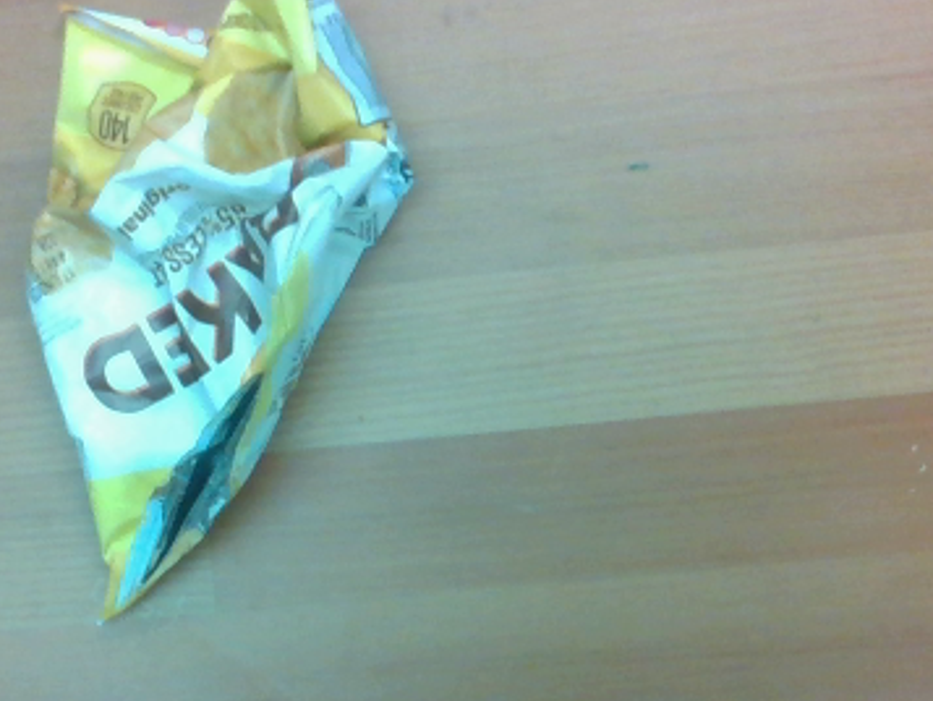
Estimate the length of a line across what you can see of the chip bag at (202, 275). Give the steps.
Actual size ~ 9.0 cm
Edges: (35, 315), (376, 234)
Size in pixels = sqrt((376 - 35)**2 + (315 - 234)**2) = 350 px
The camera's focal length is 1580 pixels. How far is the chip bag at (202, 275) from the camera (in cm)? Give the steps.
Depth = focal length * actual size / size in pixels = 1580 * 9.0 / 350 = 40.6 cm
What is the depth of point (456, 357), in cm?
42.3
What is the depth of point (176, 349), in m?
0.40
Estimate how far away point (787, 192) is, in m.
0.42
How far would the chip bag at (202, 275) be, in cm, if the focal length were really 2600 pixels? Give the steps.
Depth = focal length * actual size / size in pixels = 2600 * 9.0 / 350 = 66.9 cm
